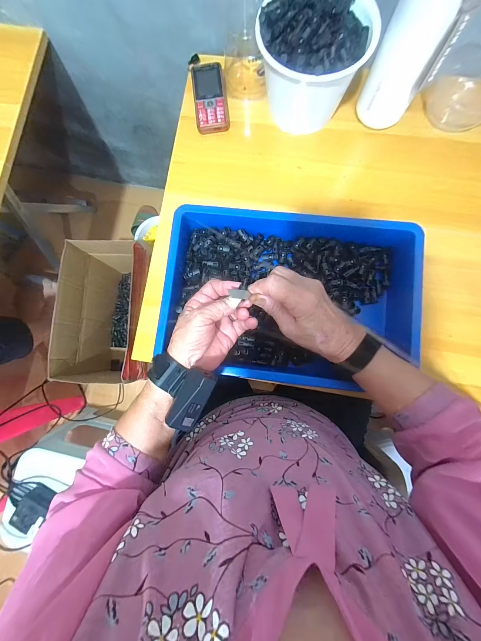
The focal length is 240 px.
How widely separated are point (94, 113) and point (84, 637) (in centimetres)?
99.2

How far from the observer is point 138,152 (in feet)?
2.679

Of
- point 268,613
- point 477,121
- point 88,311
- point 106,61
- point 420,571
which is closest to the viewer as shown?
point 268,613

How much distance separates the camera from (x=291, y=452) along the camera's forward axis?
302mm

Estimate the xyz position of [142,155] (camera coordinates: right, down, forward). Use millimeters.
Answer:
(-332, -559, 828)

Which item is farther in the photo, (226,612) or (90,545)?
(90,545)

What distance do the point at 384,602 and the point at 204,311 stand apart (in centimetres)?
27.5

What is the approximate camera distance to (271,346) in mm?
388

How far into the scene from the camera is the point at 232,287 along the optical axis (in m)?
0.324

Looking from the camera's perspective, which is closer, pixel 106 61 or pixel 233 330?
pixel 233 330

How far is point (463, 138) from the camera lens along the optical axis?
0.439 m

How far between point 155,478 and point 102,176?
1156mm

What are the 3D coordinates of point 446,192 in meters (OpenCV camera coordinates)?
(0.382, -0.237, 0.453)

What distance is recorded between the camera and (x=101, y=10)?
457mm

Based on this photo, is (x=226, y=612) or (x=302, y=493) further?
(x=302, y=493)

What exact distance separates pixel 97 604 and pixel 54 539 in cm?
11.2

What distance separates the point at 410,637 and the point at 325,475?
4.67 inches

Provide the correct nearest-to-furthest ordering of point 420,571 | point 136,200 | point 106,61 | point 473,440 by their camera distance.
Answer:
point 420,571
point 473,440
point 106,61
point 136,200

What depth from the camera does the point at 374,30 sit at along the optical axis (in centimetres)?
34.5

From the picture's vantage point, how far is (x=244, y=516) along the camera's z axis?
0.208 meters

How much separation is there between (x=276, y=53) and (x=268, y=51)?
1.5 centimetres

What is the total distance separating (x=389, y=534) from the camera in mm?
225

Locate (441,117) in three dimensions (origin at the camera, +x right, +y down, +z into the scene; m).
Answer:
(0.360, -0.364, 0.439)
